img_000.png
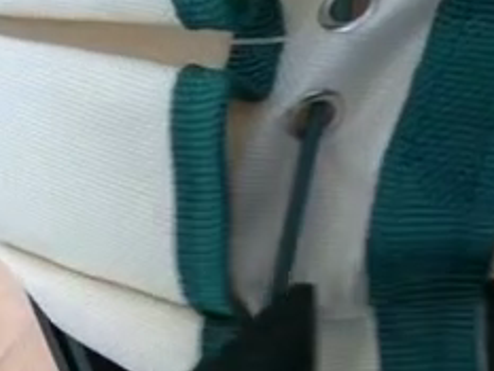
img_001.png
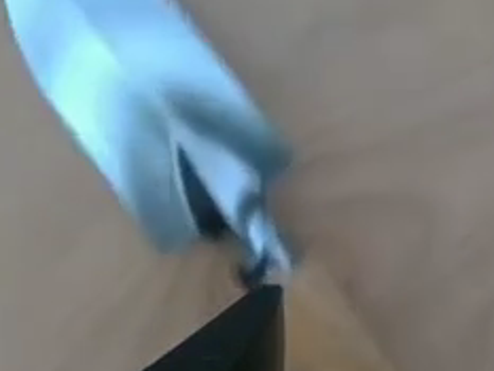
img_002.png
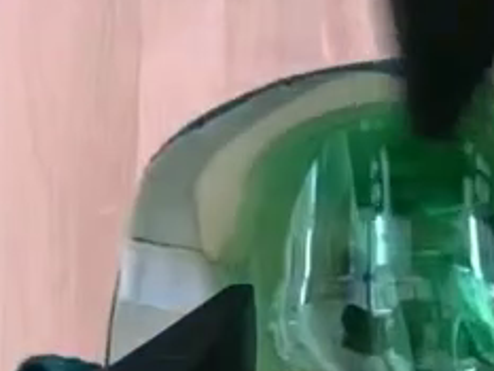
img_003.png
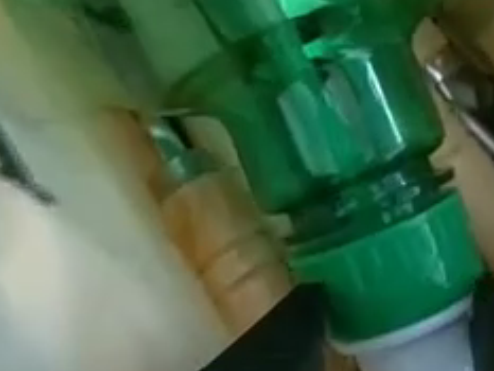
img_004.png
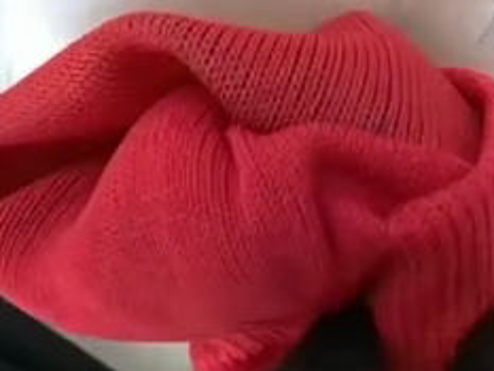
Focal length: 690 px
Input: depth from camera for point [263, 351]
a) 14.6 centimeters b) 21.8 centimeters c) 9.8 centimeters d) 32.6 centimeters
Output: c)
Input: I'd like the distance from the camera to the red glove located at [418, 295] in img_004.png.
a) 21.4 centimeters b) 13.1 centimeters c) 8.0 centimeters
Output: c)
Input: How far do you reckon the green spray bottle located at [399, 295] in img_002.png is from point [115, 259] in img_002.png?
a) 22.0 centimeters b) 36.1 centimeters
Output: a)
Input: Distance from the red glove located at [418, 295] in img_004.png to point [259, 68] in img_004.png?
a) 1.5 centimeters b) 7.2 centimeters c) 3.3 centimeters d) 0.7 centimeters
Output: c)
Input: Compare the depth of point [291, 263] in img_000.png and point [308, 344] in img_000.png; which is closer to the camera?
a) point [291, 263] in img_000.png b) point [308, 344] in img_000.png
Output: b)
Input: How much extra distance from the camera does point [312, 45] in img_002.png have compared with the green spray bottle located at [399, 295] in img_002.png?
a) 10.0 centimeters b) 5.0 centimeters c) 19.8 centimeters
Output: c)
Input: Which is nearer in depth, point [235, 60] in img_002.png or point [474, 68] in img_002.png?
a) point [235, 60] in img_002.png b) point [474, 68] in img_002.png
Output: b)
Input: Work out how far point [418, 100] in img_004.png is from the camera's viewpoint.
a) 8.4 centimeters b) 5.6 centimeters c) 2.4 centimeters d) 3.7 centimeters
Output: a)
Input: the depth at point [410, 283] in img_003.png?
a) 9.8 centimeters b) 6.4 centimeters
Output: a)
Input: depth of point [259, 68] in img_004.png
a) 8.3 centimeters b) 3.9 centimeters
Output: a)
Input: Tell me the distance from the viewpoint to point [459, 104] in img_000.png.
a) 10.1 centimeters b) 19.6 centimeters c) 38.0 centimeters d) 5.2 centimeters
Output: a)
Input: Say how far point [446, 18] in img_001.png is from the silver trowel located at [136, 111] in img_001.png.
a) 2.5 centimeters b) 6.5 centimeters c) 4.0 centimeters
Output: b)
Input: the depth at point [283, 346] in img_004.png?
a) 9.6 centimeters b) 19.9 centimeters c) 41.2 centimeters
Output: a)
